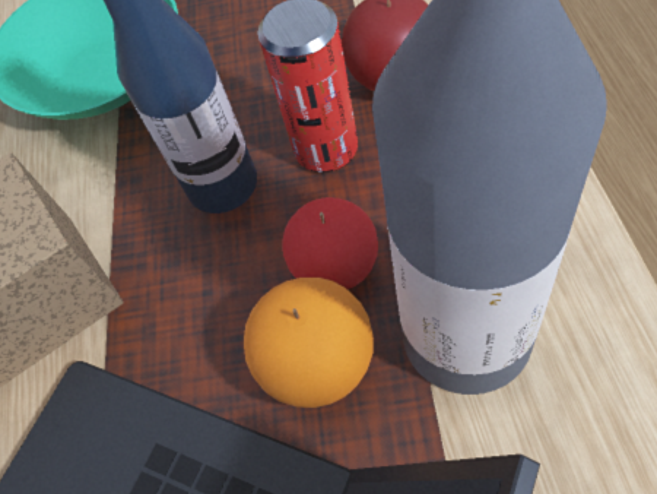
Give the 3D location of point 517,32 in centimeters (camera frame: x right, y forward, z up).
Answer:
(5.9, 21.0, 6.6)

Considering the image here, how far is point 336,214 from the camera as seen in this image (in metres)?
0.451

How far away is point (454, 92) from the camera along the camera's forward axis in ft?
0.737

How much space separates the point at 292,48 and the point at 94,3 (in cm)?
32.5

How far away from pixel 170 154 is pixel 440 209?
0.275 metres

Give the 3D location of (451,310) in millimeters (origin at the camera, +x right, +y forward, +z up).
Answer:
(61, 331, -31)

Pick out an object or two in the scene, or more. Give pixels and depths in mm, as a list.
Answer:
- can (310, 82): 452 mm
- bottle (485, 148): 231 mm
- bowl (60, 53): 653 mm

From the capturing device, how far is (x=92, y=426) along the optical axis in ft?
1.487

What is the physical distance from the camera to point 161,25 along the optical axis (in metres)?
0.400

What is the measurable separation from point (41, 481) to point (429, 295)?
11.42 inches

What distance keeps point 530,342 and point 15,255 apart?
327mm

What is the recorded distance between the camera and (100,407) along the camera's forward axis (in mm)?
459

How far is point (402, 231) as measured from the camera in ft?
0.981

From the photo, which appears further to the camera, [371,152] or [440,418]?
[371,152]

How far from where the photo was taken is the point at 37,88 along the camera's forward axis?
2.053 ft

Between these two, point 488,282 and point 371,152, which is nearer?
point 488,282

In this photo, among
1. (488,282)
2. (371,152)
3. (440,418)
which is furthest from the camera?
(371,152)

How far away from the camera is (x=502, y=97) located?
22.1cm
